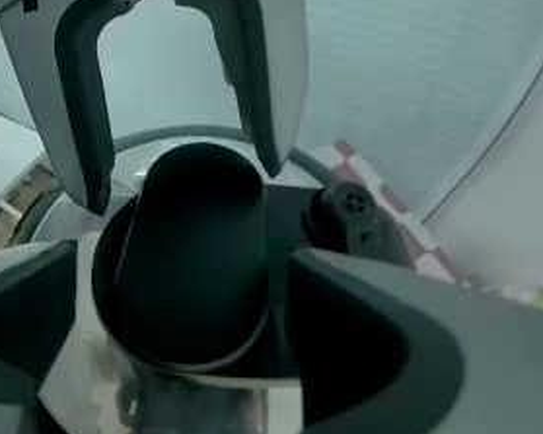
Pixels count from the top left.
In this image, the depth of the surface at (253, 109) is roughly 12.0 centimeters.
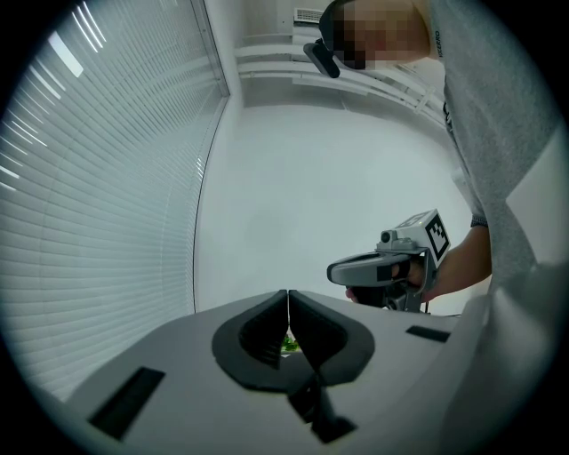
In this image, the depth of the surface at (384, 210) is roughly 85.2 centimeters.
